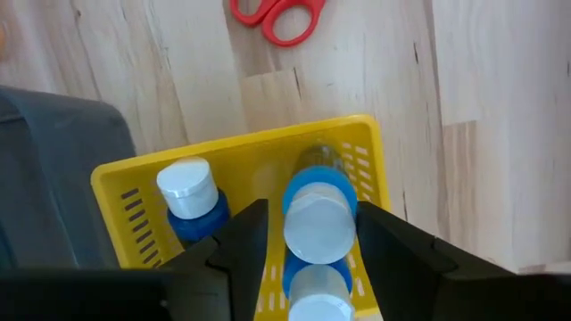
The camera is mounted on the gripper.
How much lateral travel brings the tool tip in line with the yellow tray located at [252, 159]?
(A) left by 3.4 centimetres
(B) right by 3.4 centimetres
A
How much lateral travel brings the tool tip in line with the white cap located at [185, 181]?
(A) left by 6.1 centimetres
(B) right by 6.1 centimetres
A
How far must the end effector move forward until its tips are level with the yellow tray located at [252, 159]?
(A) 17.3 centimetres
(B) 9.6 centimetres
B
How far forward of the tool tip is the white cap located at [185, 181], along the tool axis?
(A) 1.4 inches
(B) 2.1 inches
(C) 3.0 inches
A
